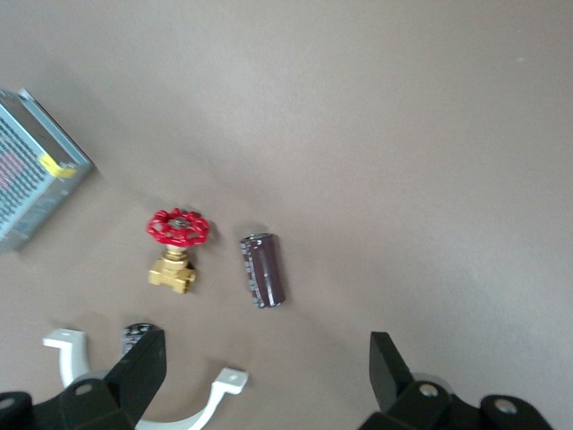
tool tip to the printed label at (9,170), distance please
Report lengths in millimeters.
294
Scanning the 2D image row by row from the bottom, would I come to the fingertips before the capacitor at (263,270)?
Yes.
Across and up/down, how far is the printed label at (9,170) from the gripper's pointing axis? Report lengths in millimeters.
237 left / 92 up
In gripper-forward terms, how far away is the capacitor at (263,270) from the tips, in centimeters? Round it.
14
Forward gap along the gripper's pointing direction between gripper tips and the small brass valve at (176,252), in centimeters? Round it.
14
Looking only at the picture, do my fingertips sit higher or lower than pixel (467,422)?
Higher.
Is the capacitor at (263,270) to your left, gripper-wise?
Yes.
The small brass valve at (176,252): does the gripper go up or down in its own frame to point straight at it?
up
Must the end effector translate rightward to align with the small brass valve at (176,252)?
No.
